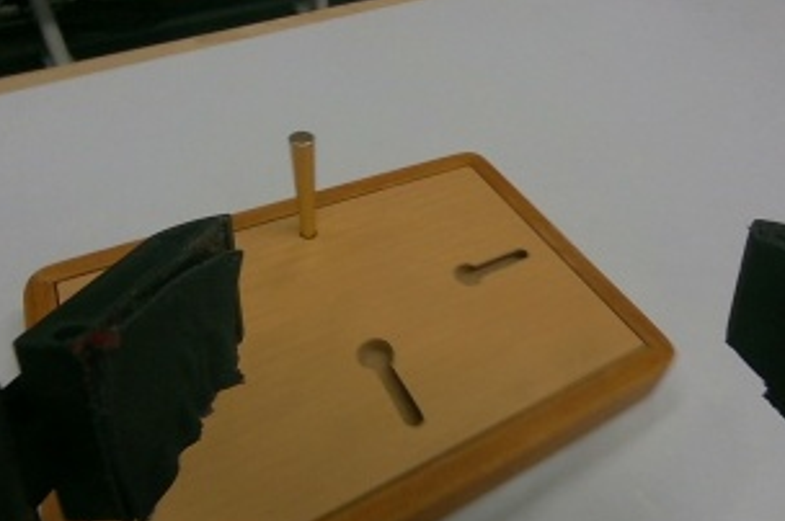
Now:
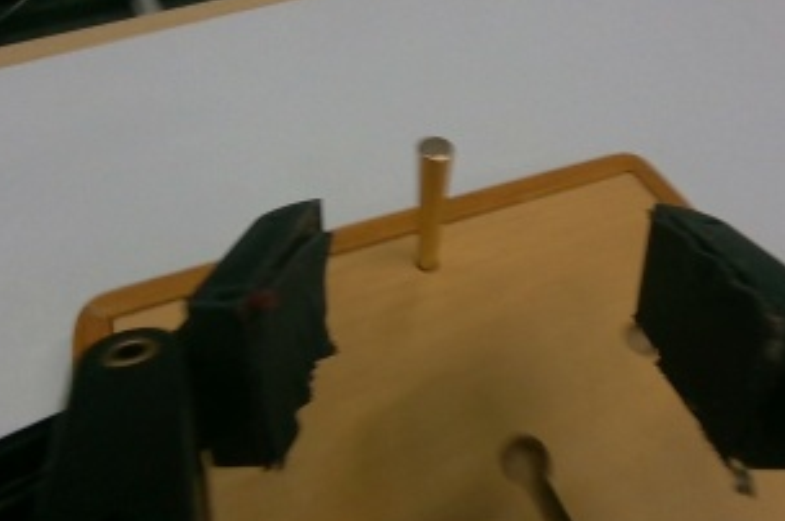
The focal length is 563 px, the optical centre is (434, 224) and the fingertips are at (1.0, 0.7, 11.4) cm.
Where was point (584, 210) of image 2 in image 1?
[432, 192]
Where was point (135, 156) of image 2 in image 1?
[65, 173]
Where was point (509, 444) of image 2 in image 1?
[365, 346]
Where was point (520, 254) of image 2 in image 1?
[380, 224]
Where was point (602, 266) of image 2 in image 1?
[441, 229]
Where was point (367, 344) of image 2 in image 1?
[260, 288]
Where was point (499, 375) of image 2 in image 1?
[360, 303]
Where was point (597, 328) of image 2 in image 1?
[434, 270]
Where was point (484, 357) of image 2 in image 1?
[349, 292]
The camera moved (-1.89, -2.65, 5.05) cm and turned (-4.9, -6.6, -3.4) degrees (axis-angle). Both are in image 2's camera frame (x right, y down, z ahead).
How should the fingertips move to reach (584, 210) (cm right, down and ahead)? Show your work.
In image 1: (432, 192)
Lens distortion: small
Without the rotation = (432, 192) rotated by (4.9, 6.6, 3.4) degrees = (501, 145)
Parallax in x = 501 - 584 = -83 px
Pixels from centre = 501 - 434 = 67 px
Depth = (focal length × move right - pixels from centre × move ahead) / parallax = (563 × (-1.89) - 67 × 5.05) / (-83) = (-1064.07 - 338.35) / (-83) = -1402.42 / (-83) = 16.9 cm
Right of the camera = (x - centre x) × depth / focal length = (584 - 434) × 16.9 / 563 = 4.5 cm
Down from the camera = (y - centre y) × depth / focal length = (210 - 224) × 16.9 / 563 = -0.4 cm
From the fingertips = (right, down, depth) - fingertips = (4.5, -0.4, 16.9) - (1.0, 0.7, 11.4) = (3.5, -1.1, 5.5) cm
Would closing now pinch that exact spot? no
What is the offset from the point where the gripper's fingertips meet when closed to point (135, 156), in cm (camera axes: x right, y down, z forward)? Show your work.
In image 1: (65, 173)
Lens distortion: small
Without the rotation = (65, 173) rotated by (4.9, 6.6, 3.4) degrees = (152, 110)
Parallax in y = 110 - 156 = -46 px
Pixels from centre = 110 - 224 = -114 px
Depth = (focal length × move down - pixels from centre × move ahead) / parallax = (563 × (-2.65) - (-114) × 5.05) / (-46) = (-1491.95 - (-575.7)) / (-46) = -916.25 / (-46) = 19.9 cm
Right of the camera ≈ -10.7 cm
Down from the camera ≈ -2.5 cm
From the fingertips = (right, down, depth) - fingertips = (-10.7, -2.5, 19.9) - (1.0, 0.7, 11.4) = (-11.7, -3.2, 8.5) cm
Would closing now pinch that exact spot? no
